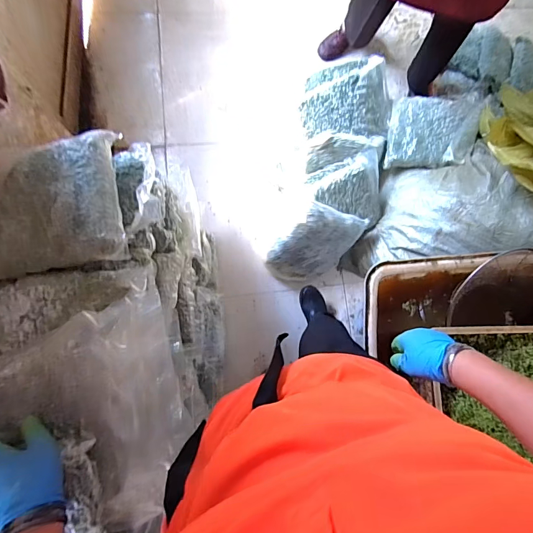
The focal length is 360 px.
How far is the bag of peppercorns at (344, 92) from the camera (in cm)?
125.4
